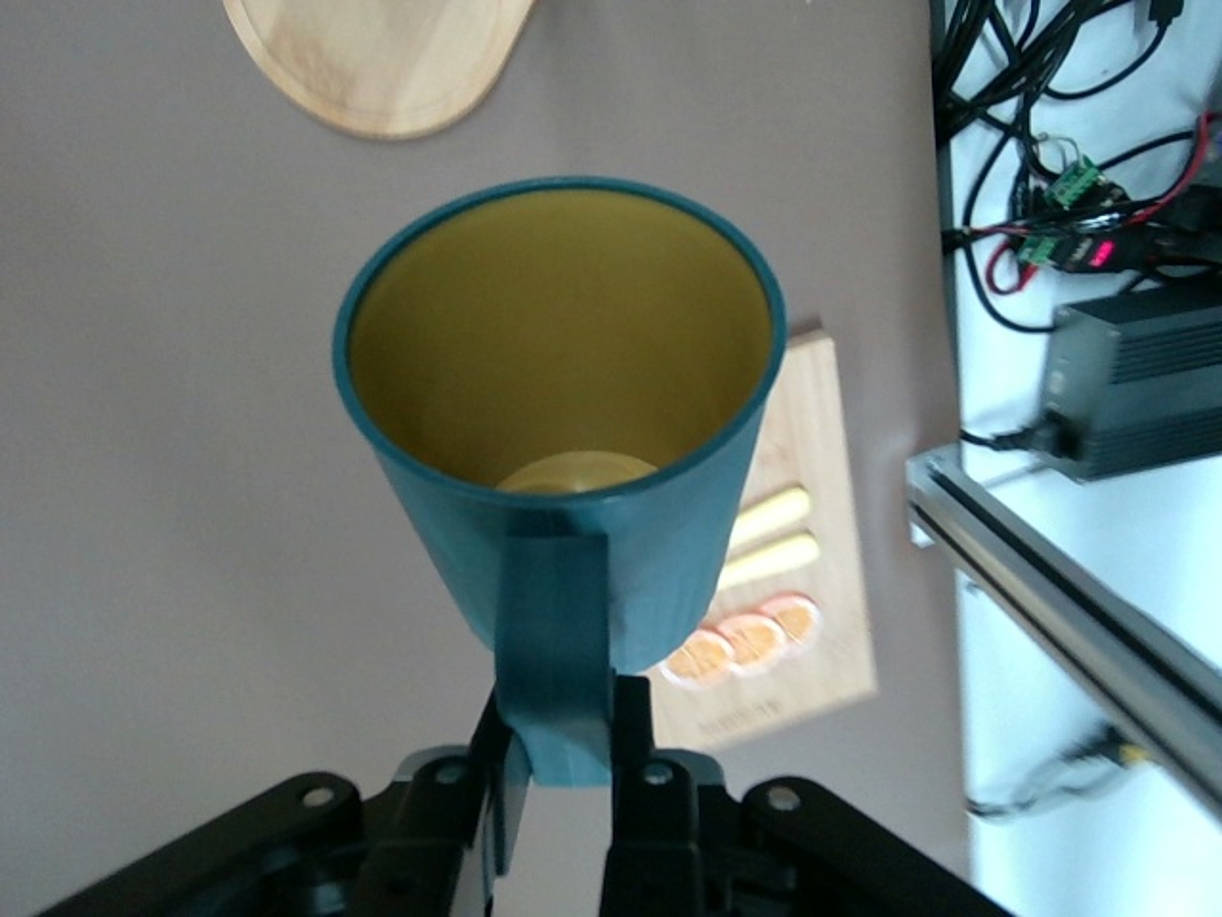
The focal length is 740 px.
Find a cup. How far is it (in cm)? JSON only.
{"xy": [564, 409], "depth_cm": 19.4}
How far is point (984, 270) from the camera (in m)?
0.495
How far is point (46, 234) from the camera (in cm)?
37.3
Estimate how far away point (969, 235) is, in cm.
46.7
